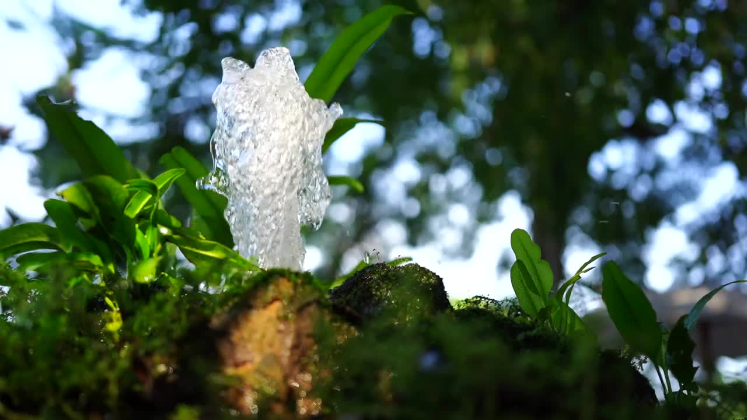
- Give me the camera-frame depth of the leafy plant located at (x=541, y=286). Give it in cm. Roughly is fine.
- 77 cm
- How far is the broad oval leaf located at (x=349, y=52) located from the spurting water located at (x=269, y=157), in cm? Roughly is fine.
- 23 cm
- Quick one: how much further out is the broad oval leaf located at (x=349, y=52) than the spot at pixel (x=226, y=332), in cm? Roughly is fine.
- 46 cm
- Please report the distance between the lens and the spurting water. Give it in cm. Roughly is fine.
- 81 cm
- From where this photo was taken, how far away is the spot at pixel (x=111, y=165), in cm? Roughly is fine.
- 87 cm
